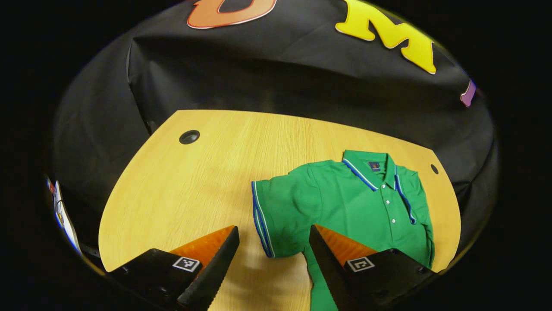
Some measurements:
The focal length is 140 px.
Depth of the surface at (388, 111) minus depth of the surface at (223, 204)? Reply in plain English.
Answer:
About 5.4 inches further away.
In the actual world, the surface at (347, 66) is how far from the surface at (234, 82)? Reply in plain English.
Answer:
~12.1 inches
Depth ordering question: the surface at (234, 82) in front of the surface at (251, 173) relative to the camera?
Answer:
no
